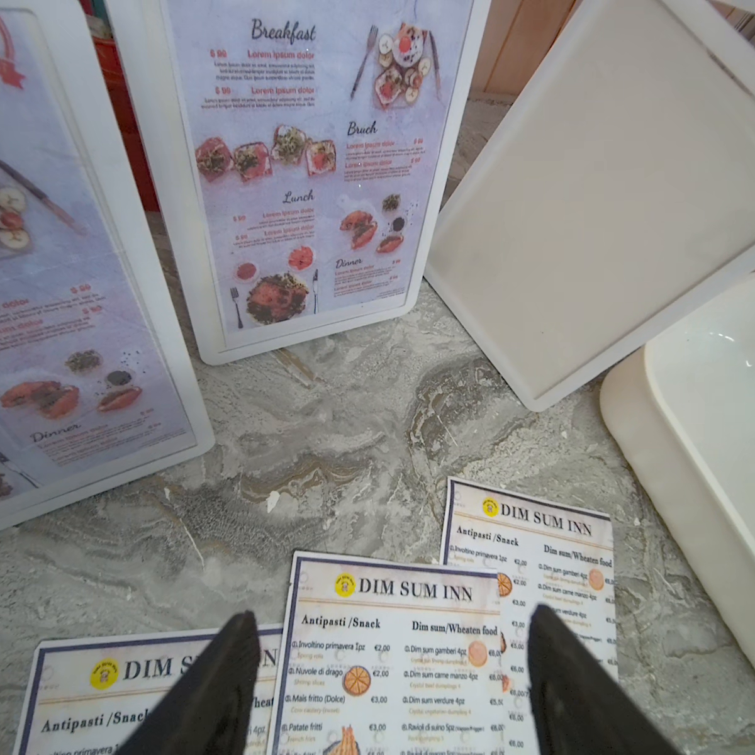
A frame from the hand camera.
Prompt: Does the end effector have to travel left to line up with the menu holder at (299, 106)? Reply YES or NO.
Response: YES

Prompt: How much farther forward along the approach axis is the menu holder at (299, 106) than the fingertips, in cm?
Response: ~17 cm

